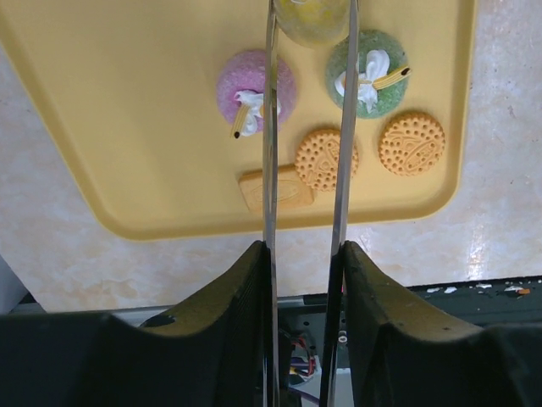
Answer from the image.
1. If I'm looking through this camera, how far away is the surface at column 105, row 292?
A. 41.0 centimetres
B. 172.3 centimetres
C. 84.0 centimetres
A
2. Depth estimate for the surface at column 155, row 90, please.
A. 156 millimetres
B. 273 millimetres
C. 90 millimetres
B
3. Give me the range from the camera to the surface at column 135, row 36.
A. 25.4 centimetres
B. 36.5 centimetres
A
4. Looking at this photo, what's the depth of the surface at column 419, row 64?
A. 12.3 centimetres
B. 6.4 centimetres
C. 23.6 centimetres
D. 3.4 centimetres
C
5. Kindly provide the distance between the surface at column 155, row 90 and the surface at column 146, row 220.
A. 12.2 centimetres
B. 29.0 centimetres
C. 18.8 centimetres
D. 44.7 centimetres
A
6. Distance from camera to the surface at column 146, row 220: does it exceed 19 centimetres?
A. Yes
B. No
A
